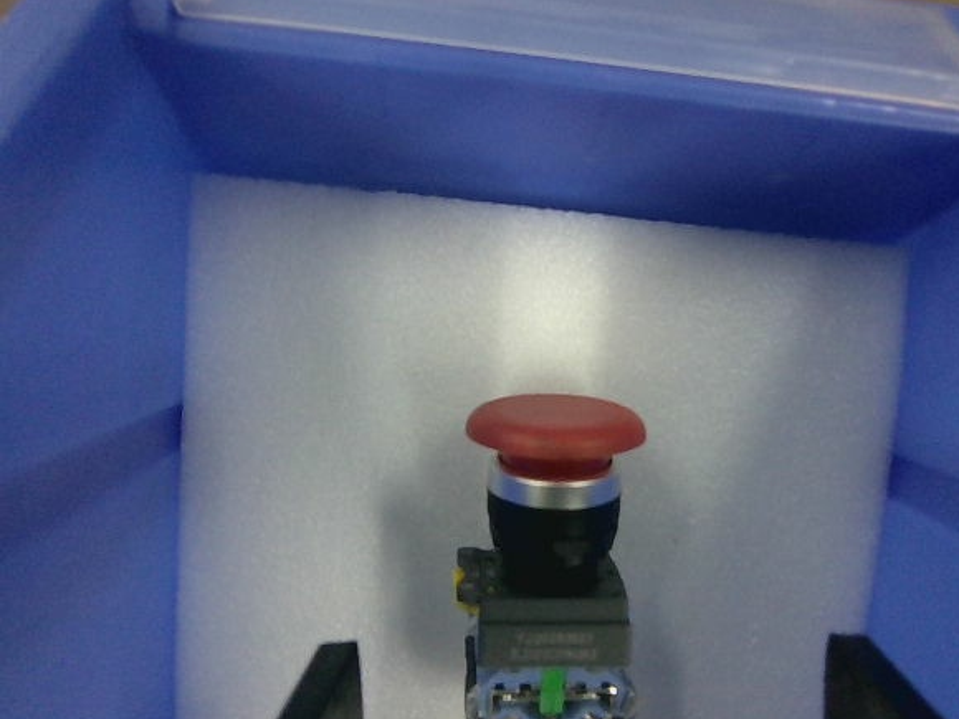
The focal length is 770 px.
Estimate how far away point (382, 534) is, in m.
0.189
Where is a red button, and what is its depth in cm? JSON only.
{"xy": [549, 437], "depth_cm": 15.8}
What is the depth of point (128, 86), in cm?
13.6
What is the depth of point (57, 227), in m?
0.121
